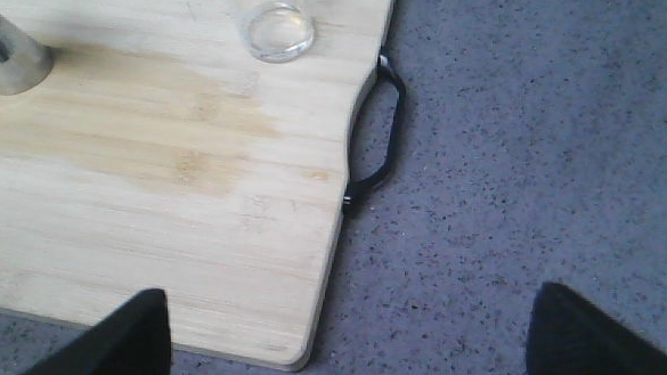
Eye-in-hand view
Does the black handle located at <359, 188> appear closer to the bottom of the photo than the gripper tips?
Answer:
no
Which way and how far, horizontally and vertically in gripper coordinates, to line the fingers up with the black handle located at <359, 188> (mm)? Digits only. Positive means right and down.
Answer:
(3, 38)
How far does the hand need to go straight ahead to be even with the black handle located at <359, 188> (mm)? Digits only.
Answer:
169
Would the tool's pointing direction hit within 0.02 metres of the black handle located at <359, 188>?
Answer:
no
